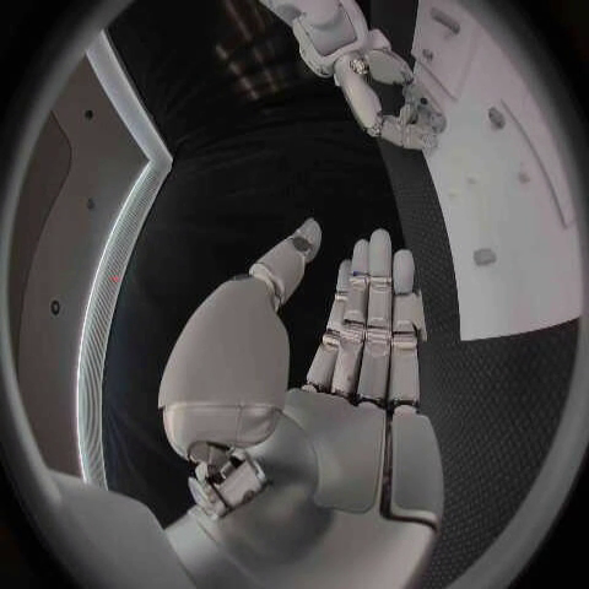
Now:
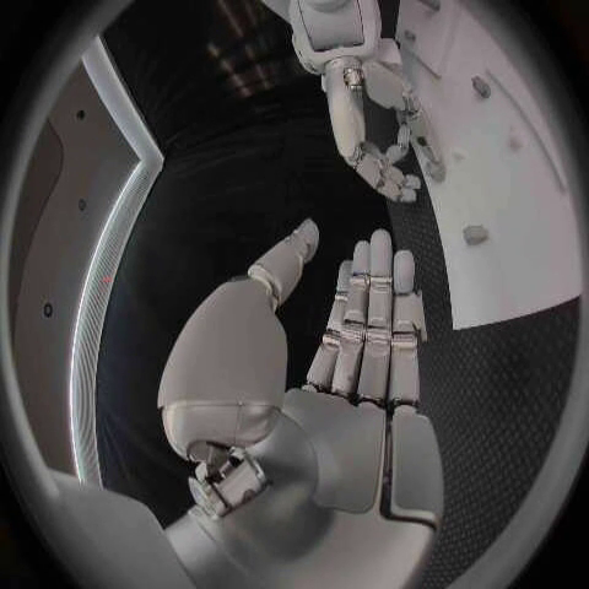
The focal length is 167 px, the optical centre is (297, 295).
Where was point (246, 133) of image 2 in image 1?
[254, 135]
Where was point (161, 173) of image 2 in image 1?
[170, 174]
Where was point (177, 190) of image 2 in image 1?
[186, 191]
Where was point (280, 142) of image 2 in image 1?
[289, 146]
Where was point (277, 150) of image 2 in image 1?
[286, 153]
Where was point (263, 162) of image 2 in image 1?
[272, 165]
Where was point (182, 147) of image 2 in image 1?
[190, 148]
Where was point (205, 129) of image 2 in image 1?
[214, 131]
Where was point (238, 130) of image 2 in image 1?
[247, 132]
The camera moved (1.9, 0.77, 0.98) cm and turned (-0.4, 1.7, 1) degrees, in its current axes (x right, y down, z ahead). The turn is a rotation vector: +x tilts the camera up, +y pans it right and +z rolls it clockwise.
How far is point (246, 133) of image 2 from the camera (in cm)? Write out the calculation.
Same point in image 1: (254, 135)
Lens distortion: too large to triangulate
Depth by eye ≈ 125.9 cm
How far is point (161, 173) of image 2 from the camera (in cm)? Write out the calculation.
Same point in image 1: (170, 174)
Lens distortion: too large to triangulate
Depth by eye ≈ 126.2 cm
